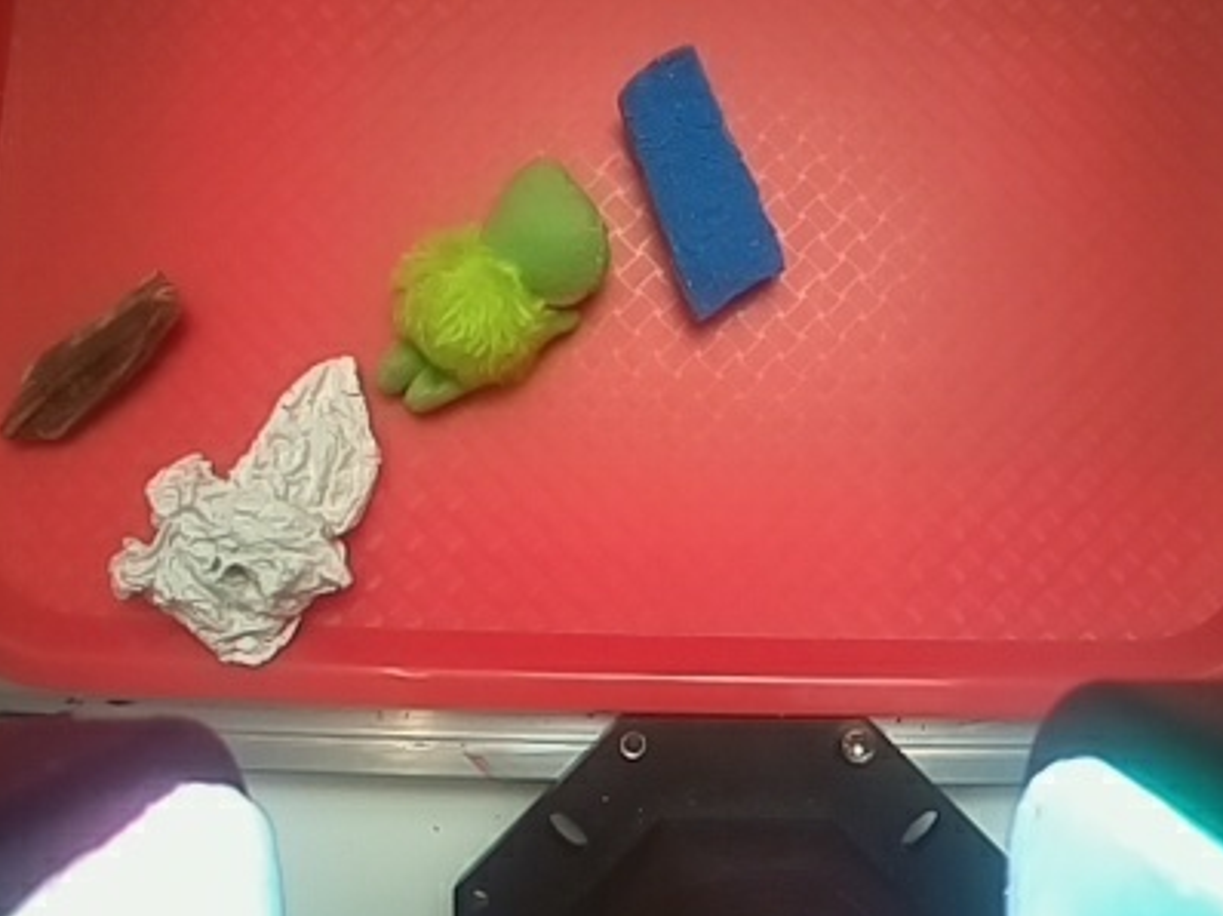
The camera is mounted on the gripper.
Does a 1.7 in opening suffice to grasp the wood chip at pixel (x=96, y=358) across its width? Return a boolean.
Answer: True
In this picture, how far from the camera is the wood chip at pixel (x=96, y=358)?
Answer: 0.313 m.
